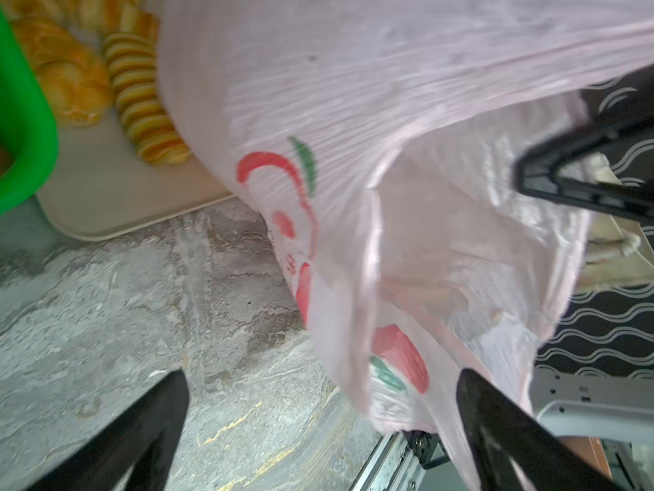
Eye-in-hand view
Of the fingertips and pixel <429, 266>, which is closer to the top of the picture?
Pixel <429, 266>.

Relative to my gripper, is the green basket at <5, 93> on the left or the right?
left

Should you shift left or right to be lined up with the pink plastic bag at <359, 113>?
right

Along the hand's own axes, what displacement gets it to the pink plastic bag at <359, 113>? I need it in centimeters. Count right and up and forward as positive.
(1.6, 7.7, 5.6)

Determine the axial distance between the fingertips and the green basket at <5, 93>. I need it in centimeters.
16.0

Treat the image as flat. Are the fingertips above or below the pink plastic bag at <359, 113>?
Below.

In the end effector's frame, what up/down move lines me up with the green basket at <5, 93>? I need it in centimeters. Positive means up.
8.2

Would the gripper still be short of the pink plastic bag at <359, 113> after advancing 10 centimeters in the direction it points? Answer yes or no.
No.

